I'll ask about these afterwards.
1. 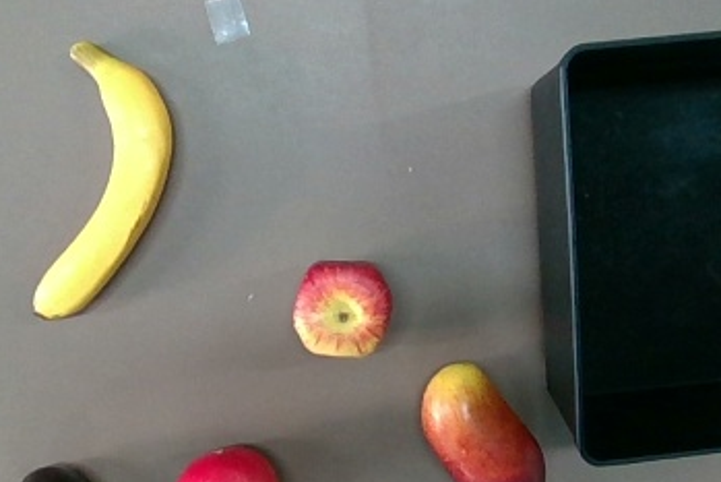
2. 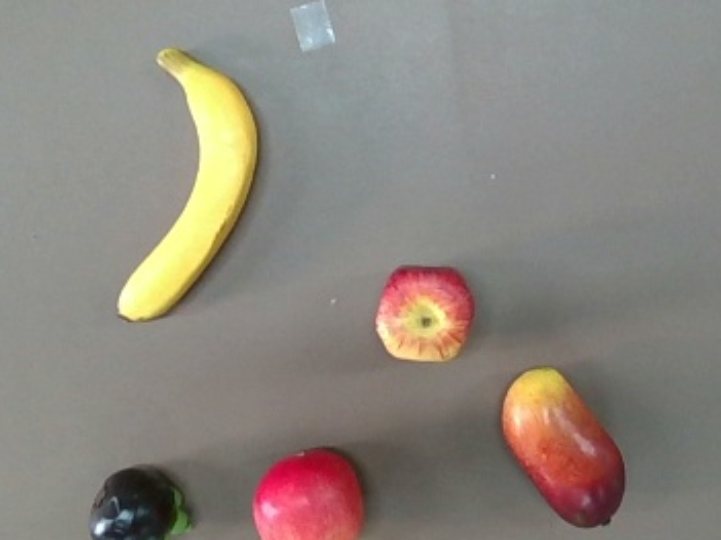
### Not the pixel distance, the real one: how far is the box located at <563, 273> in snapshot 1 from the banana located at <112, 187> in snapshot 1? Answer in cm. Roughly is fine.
29 cm

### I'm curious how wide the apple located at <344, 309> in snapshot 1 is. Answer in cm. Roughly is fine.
6 cm

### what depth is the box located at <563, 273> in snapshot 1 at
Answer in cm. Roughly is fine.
49 cm

